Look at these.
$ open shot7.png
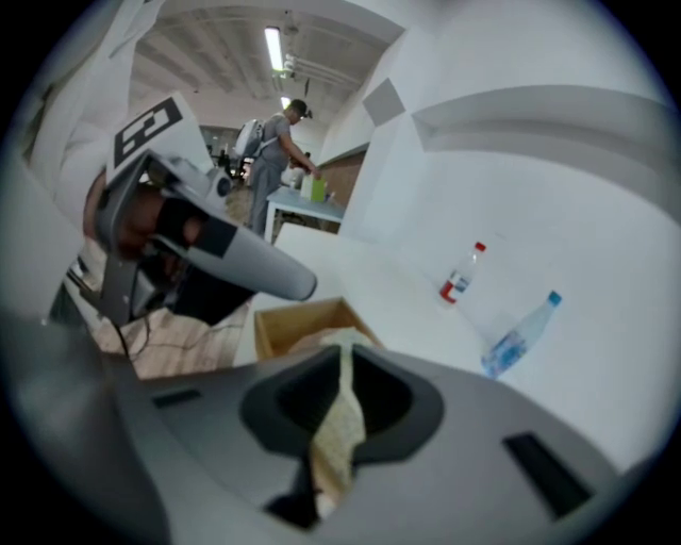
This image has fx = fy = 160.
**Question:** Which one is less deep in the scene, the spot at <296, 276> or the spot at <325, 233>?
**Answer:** The spot at <296, 276>

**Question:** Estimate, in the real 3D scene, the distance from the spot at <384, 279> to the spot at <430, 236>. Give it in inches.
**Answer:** 13.9 inches

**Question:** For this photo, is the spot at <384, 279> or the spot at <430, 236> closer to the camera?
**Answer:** The spot at <384, 279>

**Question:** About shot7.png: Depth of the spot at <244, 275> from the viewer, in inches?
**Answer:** 3.1 inches

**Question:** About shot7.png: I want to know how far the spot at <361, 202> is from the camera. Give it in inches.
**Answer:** 37.4 inches

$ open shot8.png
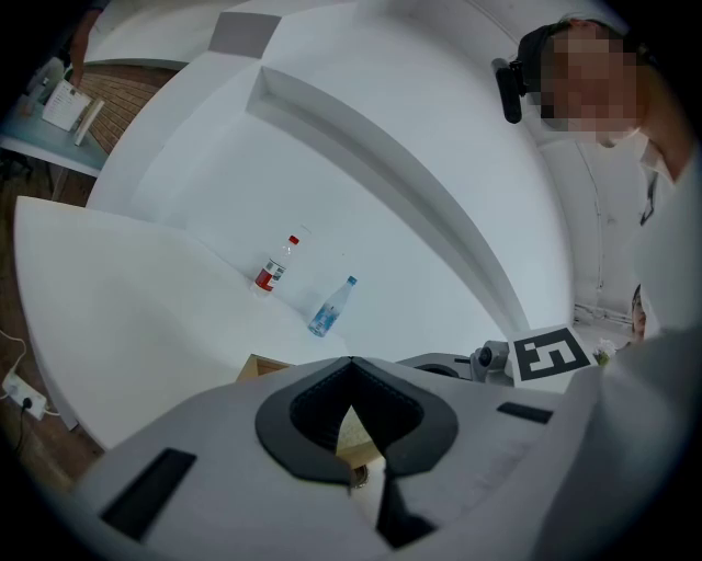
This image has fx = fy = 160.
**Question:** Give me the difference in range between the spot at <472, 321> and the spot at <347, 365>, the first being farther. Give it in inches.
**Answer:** 30.8 inches

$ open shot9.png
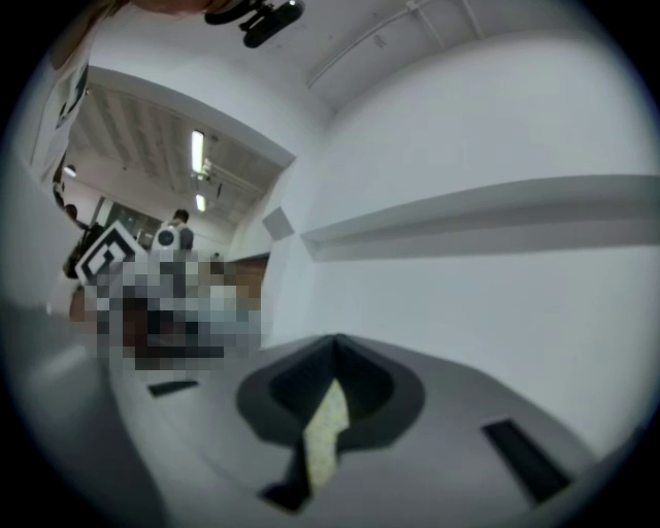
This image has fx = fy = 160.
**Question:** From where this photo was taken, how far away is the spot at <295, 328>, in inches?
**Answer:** 36.9 inches

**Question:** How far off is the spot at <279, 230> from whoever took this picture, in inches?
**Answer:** 44.1 inches

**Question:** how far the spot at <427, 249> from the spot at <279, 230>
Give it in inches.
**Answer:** 38.1 inches

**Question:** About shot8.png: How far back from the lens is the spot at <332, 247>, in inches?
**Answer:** 25.2 inches

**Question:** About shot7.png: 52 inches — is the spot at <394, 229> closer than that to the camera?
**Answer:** Yes

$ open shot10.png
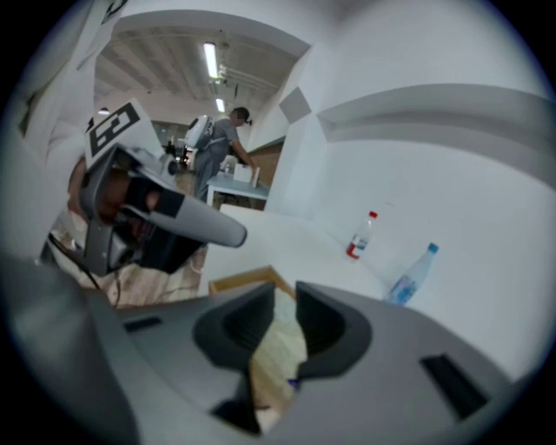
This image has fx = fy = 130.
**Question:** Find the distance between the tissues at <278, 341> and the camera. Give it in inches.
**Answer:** 4.2 inches

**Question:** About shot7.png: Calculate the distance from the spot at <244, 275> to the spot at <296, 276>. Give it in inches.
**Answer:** 1.1 inches

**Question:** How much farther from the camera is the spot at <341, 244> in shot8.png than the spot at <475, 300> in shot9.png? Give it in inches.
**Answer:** 10.8 inches

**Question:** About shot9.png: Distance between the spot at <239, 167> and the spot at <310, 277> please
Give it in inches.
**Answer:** 120.7 inches

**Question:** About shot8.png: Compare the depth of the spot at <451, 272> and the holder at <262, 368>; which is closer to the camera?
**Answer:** The holder at <262, 368>

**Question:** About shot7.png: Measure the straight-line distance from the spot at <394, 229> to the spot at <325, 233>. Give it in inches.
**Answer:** 17.6 inches

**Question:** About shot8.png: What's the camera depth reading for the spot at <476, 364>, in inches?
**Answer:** 5.0 inches

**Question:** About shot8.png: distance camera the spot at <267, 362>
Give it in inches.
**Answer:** 6.5 inches

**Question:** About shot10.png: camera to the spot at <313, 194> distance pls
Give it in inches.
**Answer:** 37.4 inches

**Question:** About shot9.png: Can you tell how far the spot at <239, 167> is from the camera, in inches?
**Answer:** 102.5 inches

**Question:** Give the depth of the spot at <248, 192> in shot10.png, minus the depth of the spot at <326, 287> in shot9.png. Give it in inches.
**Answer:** 15.3 inches

